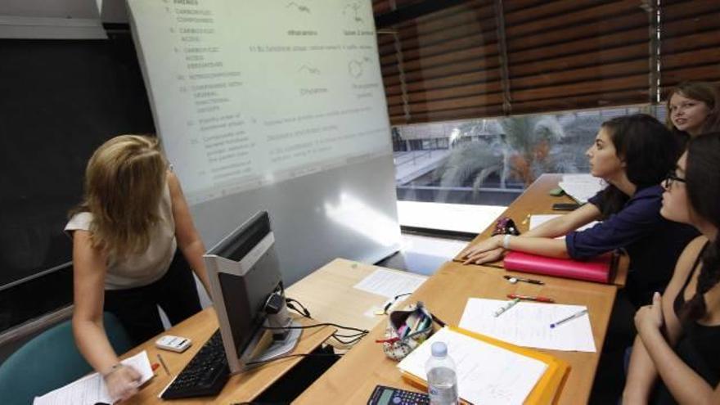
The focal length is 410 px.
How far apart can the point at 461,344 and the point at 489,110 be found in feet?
8.85

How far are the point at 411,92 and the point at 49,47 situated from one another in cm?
278

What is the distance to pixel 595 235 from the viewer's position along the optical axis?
5.38ft

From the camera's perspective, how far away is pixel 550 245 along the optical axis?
1753mm

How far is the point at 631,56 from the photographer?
9.22ft

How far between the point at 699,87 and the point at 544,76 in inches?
39.7

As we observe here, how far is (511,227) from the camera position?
7.00ft

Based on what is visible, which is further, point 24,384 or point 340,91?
point 340,91

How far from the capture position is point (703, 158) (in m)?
1.09

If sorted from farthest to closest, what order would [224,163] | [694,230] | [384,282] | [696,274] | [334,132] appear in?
[334,132]
[224,163]
[384,282]
[694,230]
[696,274]

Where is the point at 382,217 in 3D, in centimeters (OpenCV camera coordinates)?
(20, 13, 364)

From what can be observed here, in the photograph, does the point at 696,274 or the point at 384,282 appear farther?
the point at 384,282

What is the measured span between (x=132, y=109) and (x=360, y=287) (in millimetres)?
1627

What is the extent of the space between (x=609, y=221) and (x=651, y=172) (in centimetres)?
25

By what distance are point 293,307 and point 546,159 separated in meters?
2.68

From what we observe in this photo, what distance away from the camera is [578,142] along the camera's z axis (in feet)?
10.8

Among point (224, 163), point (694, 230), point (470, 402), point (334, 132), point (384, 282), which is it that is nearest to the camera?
point (470, 402)

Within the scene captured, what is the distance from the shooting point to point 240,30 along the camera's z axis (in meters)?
2.48

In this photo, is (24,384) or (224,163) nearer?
(24,384)

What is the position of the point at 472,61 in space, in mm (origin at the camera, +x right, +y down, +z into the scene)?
(950, -1189, 3453)

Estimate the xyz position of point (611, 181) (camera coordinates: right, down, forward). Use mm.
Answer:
(1095, -93, 1779)

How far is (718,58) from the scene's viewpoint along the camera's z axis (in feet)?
8.32

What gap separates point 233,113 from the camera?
8.13 ft
